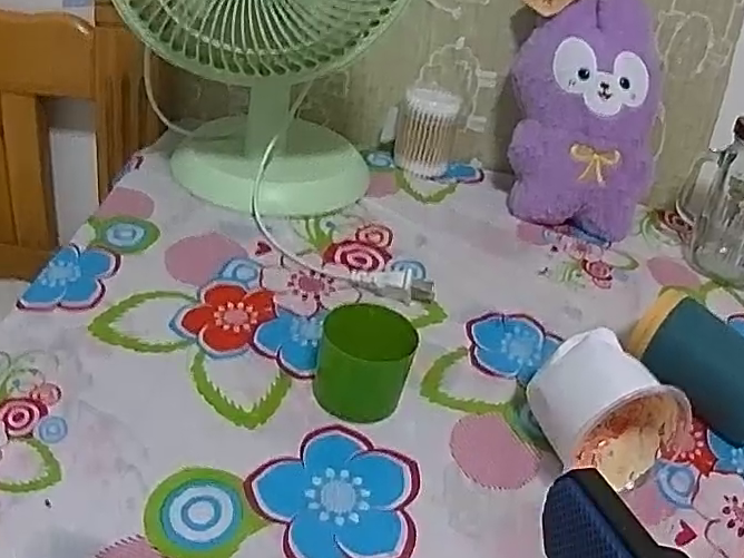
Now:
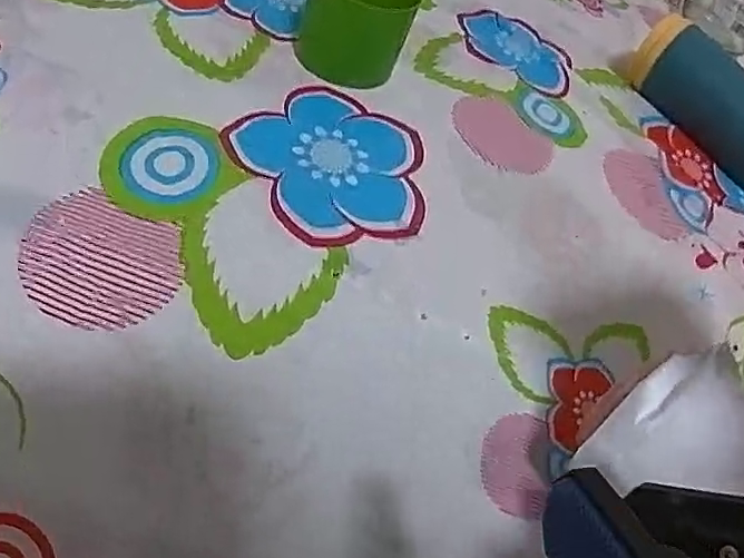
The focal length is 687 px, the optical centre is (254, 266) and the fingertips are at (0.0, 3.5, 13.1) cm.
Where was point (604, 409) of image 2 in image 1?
out of view
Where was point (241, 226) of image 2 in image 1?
out of view
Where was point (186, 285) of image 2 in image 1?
out of view
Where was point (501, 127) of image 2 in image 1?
[494, 444]
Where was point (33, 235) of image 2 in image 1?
out of view
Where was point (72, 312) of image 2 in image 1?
out of view
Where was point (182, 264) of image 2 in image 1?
out of view
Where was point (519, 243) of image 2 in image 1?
out of view
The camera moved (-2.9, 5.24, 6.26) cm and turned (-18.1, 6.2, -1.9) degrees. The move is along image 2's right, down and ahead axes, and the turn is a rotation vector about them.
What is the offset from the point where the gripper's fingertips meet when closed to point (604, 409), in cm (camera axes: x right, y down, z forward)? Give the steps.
In image 1: out of view, so can't triangulate
Depth ~ 22.0 cm
Right of the camera ~ 12.6 cm
Down from the camera ~ 5.1 cm
Offset = (right, down, depth) - fingertips = (12.6, 5.1, 22.0) - (0.0, 3.5, 13.1) = (12.6, 1.6, 8.9) cm
Is that point where the fingertips would close? no
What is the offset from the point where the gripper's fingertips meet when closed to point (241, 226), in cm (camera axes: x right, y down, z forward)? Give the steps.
In image 1: out of view, so can't triangulate
Depth ~ 24.3 cm
Right of the camera = (x - centre x) * depth / focal length = (241 - 254) * 24.3 / 687 = -0.5 cm
Down from the camera = (y - centre y) * depth / focal length = (226 - 266) * 24.3 / 687 = -1.4 cm
Offset = (right, down, depth) - fingertips = (-0.5, -1.4, 24.3) - (0.0, 3.5, 13.1) = (-0.5, -4.9, 11.2) cm
Is that point where the fingertips would close? no
